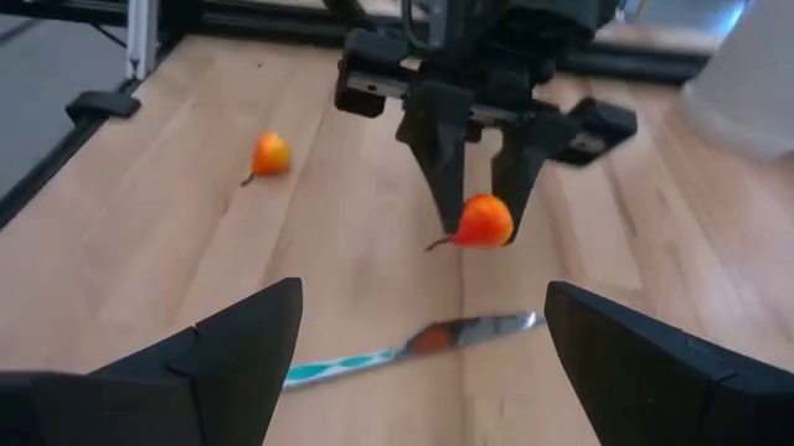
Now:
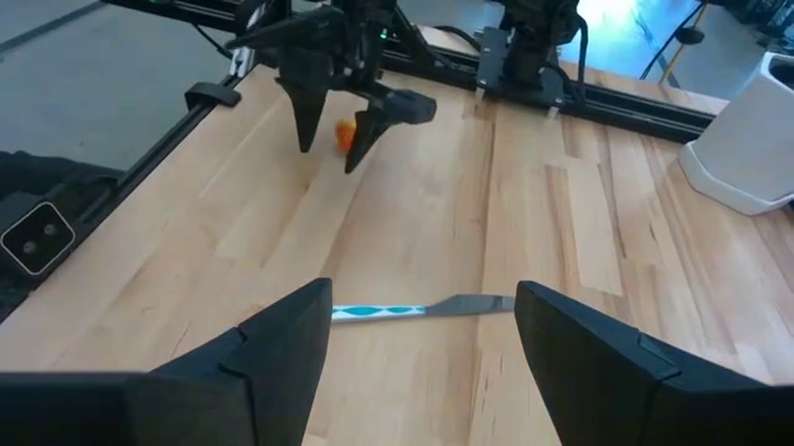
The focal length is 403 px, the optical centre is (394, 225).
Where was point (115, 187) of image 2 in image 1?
out of view
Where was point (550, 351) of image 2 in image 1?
on the gripper
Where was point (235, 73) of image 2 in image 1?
[132, 75]
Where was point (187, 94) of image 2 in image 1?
[70, 108]
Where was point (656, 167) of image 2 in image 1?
[652, 118]
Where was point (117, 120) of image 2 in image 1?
hidden
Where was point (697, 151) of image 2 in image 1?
[697, 95]
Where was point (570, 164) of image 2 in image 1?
hidden
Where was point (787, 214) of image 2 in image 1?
out of view
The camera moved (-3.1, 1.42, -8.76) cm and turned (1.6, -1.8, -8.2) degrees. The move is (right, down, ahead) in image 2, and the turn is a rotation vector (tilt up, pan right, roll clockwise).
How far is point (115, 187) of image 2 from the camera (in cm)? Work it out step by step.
Match in image 1: out of view, so can't triangulate
Depth ~ 37.2 cm
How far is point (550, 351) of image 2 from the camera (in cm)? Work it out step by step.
Match in image 1: it moves with the camera, so can't triangulate
Depth ~ 8.7 cm
